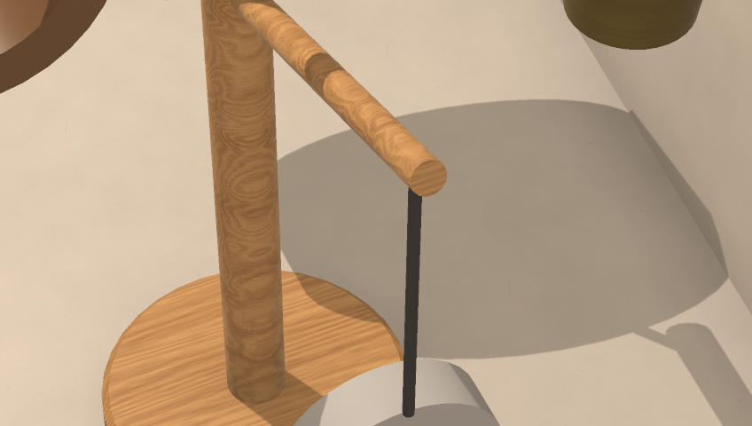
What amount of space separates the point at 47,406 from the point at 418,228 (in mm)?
306

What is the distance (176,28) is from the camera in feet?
3.316

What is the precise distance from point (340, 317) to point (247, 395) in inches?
2.22

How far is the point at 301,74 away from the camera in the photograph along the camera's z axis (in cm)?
64.2

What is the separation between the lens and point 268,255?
78.6 cm

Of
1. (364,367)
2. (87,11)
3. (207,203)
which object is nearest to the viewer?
(87,11)

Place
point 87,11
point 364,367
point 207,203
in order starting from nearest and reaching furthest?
point 87,11 < point 364,367 < point 207,203

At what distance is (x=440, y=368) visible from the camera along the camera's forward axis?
68.2cm

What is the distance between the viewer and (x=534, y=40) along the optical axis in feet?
3.305

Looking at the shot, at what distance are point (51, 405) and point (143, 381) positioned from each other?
0.130 ft

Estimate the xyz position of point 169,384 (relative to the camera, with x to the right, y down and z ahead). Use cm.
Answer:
(-8.1, 6.7, 85.2)

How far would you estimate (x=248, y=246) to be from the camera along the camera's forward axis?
0.778 m

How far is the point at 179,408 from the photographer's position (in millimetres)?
844

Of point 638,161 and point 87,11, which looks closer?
point 87,11

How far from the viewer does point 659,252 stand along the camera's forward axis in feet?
3.016

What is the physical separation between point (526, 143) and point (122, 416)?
0.232 metres

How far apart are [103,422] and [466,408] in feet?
0.745

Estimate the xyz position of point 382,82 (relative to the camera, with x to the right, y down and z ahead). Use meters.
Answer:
(0.003, -0.059, 0.988)

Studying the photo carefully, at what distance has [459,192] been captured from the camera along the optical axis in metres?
0.942

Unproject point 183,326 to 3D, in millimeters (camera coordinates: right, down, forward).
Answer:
(-77, 45, 872)

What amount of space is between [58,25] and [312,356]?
0.741 ft

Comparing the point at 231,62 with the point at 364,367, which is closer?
the point at 231,62
